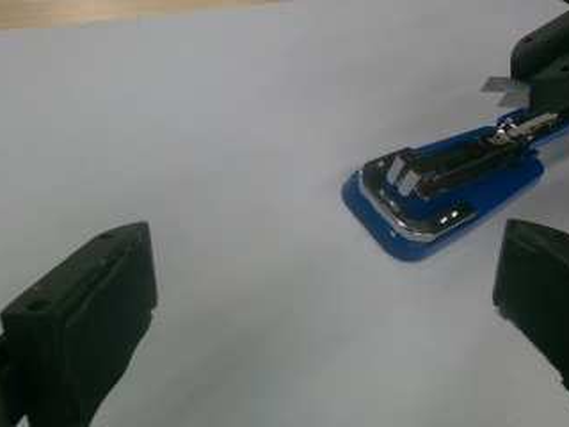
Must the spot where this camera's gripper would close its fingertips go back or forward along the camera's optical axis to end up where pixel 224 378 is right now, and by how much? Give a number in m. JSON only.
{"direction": "forward", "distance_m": 0.030}

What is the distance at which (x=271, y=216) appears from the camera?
195mm

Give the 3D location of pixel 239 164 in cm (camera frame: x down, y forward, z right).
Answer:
(-2.7, 21.4, -2.5)

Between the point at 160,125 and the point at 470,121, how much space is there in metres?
0.215

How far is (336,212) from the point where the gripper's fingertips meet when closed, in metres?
0.092

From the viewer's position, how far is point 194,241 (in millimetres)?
178

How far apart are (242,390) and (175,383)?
0.081 ft

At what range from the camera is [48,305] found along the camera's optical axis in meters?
0.062

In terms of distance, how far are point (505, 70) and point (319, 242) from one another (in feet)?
0.897

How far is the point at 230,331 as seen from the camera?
155 millimetres

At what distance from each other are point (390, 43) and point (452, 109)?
0.091 m

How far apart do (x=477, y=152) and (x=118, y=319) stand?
20.0 centimetres

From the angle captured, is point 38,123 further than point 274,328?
Yes

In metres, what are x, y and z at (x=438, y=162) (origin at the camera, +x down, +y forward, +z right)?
(-0.026, 0.197, 0.079)

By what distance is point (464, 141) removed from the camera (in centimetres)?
21.4

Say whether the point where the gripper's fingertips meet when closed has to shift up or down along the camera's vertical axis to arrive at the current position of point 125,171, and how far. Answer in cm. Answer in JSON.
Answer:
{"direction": "up", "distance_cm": 2.9}

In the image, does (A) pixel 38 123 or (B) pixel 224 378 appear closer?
(B) pixel 224 378

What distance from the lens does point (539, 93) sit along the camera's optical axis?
0.165 meters

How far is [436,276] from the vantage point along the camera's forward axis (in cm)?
18.9

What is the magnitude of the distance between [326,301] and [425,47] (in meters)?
0.274

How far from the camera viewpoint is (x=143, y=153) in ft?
0.677

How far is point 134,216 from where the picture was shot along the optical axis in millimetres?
181

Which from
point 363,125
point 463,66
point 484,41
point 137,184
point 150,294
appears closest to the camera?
point 150,294

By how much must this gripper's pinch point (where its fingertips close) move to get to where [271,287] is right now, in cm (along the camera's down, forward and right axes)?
(2.5, 5.7, -1.6)

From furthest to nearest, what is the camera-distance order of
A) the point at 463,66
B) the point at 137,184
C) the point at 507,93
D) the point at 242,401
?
the point at 463,66 > the point at 137,184 > the point at 507,93 > the point at 242,401

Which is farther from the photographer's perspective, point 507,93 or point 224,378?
point 507,93

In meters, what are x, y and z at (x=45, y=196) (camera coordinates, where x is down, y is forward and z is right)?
(-0.008, 0.179, -0.112)
